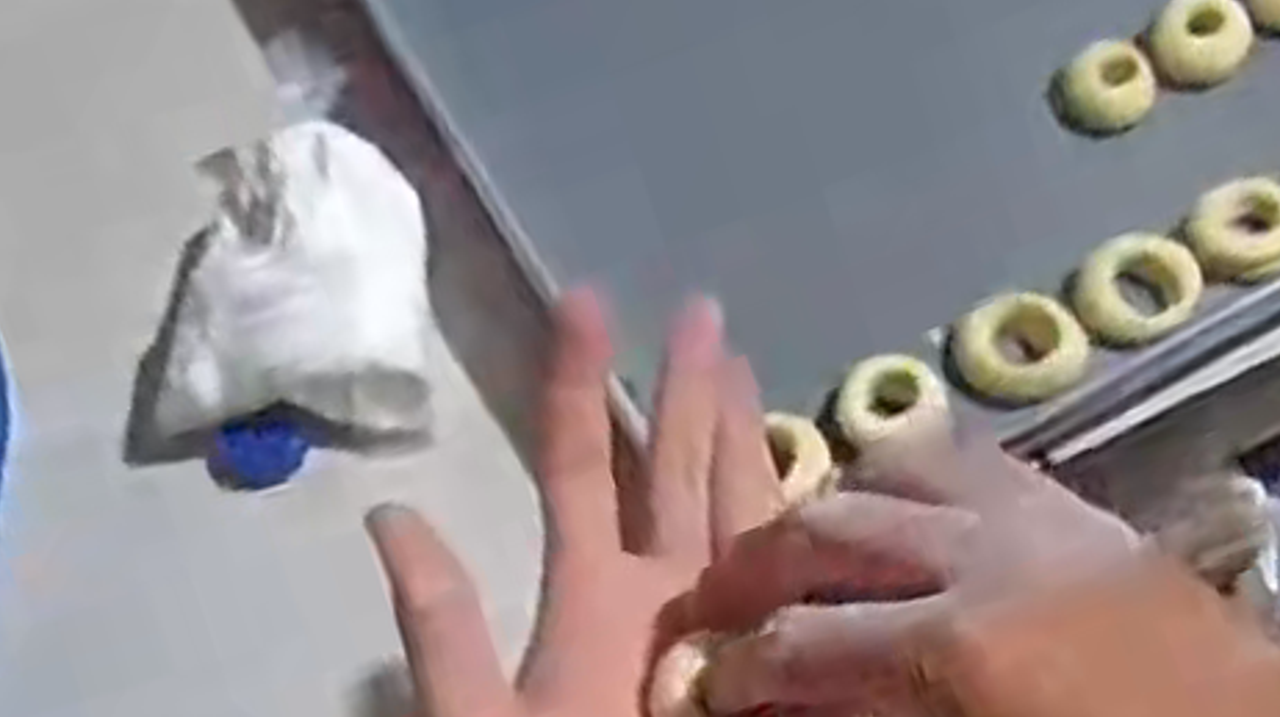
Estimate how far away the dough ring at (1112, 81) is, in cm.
68.8
